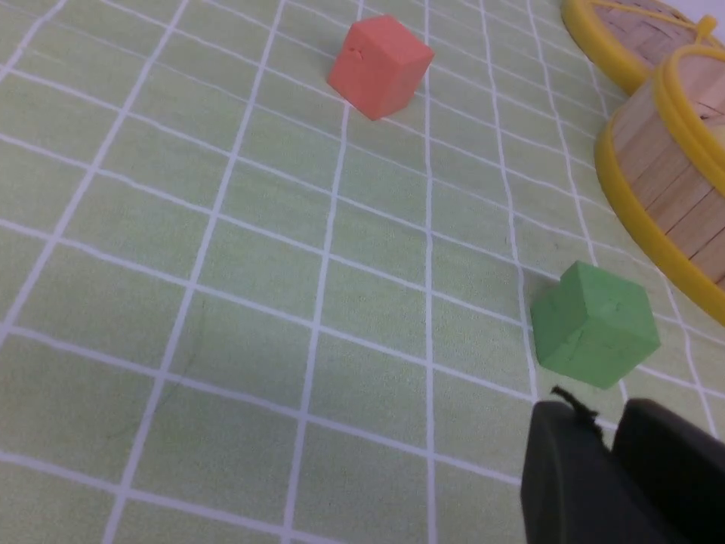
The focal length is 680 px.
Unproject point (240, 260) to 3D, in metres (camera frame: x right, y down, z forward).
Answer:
(-0.047, -0.005, 0.262)

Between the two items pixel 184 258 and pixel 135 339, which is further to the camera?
pixel 184 258

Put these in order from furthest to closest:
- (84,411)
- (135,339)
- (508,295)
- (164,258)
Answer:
(508,295) > (164,258) > (135,339) > (84,411)

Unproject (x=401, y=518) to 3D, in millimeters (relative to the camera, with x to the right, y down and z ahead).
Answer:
(12, 79, 220)

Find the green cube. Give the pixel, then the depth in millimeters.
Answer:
(593,324), 278 millimeters

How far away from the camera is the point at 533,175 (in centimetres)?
40.4

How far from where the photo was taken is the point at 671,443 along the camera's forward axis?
101 millimetres

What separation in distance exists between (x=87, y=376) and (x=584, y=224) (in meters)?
0.287

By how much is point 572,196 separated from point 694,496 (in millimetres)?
335

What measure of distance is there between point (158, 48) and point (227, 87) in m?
0.037

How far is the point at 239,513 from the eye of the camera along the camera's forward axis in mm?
197

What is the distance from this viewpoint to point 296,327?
0.827 ft

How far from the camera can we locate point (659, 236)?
0.390 meters

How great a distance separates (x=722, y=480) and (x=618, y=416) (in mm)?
20

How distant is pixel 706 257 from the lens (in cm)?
37.4

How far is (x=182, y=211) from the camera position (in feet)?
0.870

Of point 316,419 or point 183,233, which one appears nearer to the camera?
point 316,419

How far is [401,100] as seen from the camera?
378 millimetres
